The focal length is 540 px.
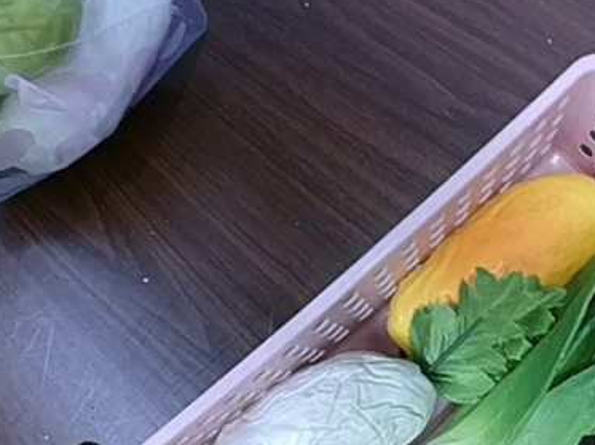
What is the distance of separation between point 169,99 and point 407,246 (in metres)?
0.19

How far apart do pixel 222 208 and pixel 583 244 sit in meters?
0.19

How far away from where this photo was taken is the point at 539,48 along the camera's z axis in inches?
10.92

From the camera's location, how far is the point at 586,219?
7.99 inches

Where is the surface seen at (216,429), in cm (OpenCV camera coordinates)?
(-3.5, 8.8, 21.9)

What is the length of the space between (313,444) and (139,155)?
201 millimetres

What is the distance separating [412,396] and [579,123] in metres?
0.14

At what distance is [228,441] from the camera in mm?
209

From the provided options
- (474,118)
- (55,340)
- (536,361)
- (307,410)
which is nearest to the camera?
(536,361)

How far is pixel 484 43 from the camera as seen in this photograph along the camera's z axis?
28.6 cm

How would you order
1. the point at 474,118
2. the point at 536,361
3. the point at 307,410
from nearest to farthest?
1. the point at 536,361
2. the point at 307,410
3. the point at 474,118

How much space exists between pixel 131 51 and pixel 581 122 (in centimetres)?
21.6

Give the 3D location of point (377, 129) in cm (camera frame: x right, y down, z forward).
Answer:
(4.3, -5.0, 28.8)

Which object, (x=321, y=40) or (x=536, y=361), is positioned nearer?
(x=536, y=361)

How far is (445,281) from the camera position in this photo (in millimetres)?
207

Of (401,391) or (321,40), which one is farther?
(321,40)

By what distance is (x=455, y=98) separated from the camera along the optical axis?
282mm

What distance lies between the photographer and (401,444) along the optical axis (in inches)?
7.83

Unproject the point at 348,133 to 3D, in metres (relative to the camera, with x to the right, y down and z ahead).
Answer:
(0.028, -0.049, 0.291)

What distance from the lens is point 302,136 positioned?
29.6 centimetres

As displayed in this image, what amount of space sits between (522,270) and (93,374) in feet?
0.78

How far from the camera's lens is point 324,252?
0.28 metres
